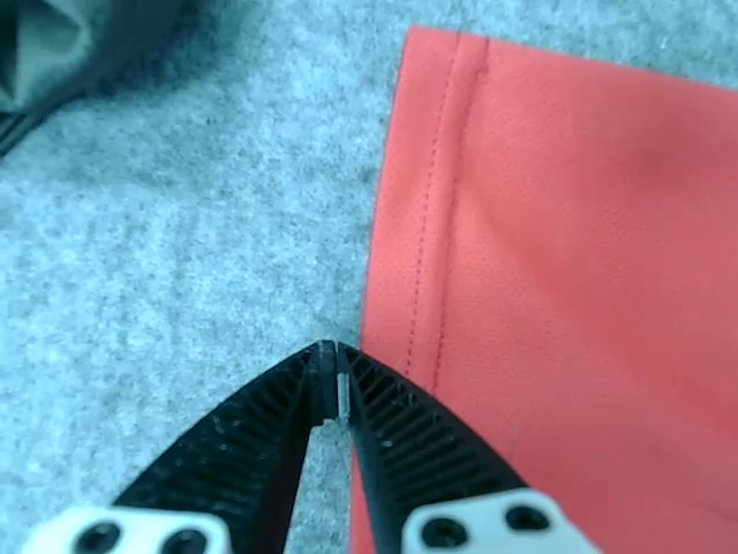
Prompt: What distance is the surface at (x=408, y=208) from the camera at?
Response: 124 mm

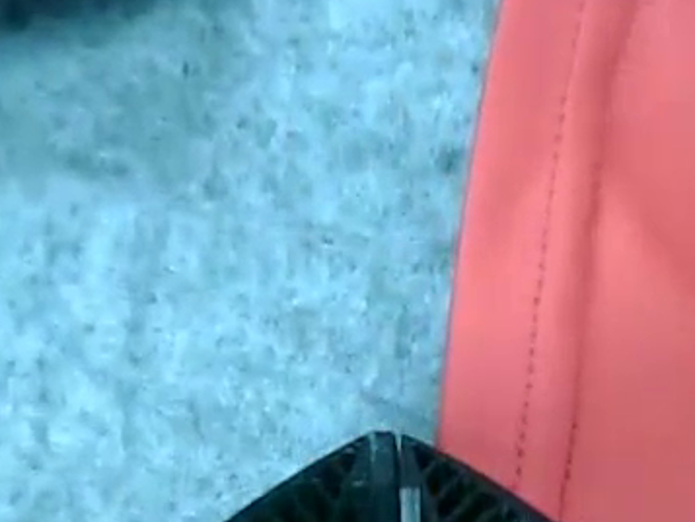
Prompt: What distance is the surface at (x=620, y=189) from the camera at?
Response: 124 mm

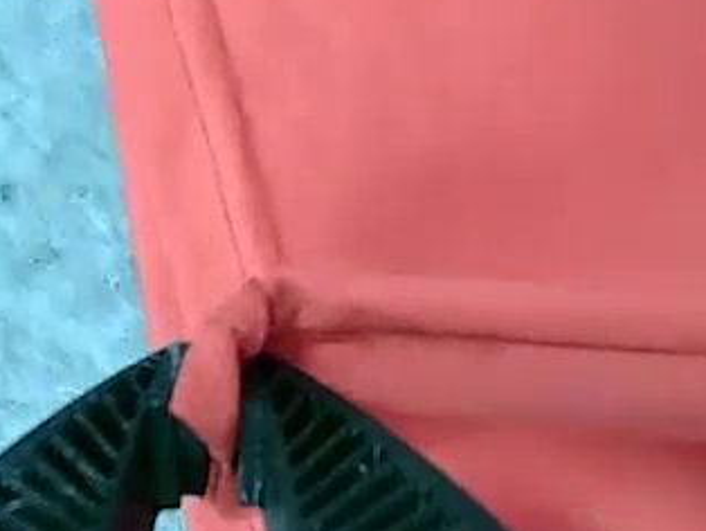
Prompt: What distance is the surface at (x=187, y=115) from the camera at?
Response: 163 mm

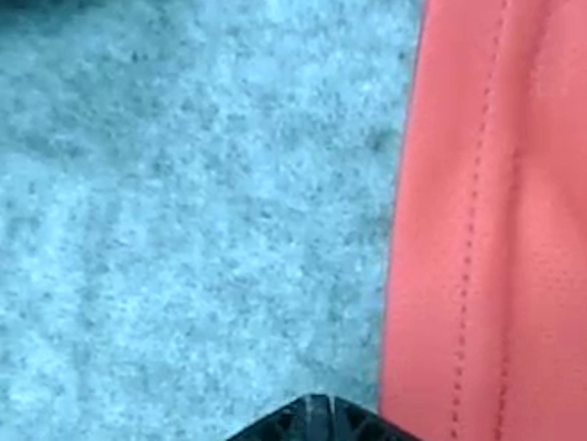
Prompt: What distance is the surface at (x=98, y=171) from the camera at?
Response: 133 mm

